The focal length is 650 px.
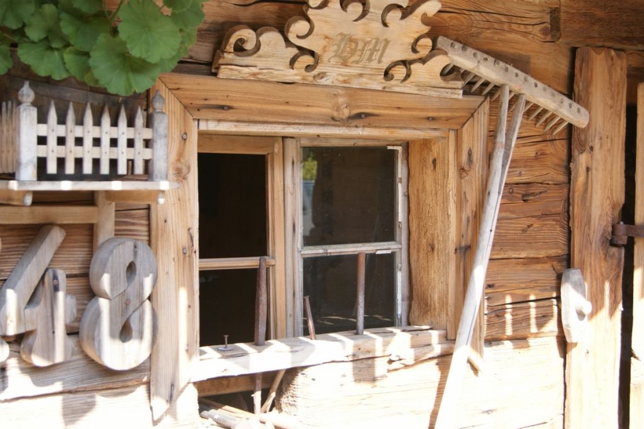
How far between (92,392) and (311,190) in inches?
48.3

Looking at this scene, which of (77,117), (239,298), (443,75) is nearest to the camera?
(77,117)

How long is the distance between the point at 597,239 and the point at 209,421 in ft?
6.12

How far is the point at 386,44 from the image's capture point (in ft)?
7.54

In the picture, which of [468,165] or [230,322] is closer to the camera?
[468,165]

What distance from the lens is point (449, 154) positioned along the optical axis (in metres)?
2.68

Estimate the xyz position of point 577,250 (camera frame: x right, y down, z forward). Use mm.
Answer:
(1148, 160, 2918)

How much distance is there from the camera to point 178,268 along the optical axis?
2.22 meters

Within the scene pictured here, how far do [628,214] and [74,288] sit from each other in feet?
9.54

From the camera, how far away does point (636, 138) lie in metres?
3.25

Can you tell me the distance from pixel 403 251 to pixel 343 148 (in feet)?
1.76

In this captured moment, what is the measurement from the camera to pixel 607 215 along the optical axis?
9.68 feet

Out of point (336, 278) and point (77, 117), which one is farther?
point (336, 278)

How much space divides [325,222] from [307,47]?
845 mm

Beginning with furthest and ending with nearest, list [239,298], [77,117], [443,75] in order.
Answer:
1. [239,298]
2. [443,75]
3. [77,117]

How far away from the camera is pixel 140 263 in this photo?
6.72 ft

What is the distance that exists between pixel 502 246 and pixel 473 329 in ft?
1.26

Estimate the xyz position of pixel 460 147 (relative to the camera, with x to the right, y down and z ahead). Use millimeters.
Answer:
(568, -276, 2668)

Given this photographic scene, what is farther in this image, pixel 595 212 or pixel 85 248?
pixel 595 212

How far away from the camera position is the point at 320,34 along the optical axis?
7.18 ft

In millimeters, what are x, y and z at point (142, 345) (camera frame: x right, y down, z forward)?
(-576, 421, 2078)

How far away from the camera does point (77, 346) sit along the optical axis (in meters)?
2.06

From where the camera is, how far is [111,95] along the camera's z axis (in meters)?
1.94
